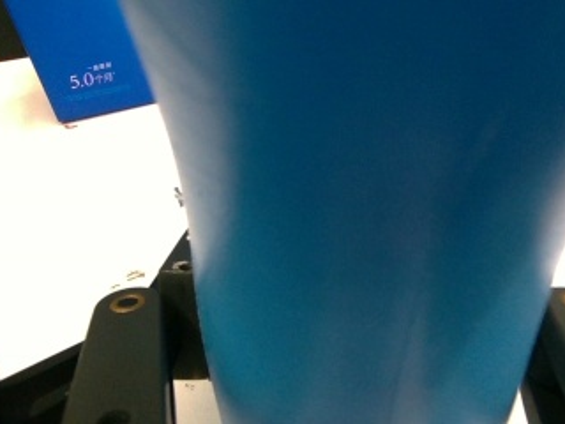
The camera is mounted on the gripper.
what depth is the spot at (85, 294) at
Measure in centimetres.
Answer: About 17.6 centimetres
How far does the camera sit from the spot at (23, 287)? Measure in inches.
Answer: About 7.1 inches
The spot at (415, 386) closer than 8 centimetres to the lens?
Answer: Yes
